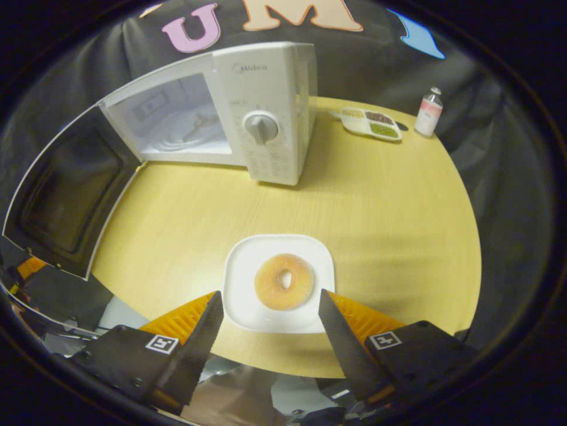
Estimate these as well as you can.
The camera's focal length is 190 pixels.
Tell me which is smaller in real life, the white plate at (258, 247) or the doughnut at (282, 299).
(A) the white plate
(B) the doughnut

B

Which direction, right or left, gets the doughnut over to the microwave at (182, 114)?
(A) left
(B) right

A

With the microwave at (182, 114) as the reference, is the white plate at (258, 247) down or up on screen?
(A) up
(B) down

B

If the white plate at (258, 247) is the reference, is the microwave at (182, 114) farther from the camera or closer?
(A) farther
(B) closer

A

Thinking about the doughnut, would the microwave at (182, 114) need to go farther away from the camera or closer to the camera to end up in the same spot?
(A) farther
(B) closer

B

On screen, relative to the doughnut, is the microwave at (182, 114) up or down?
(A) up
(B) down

A

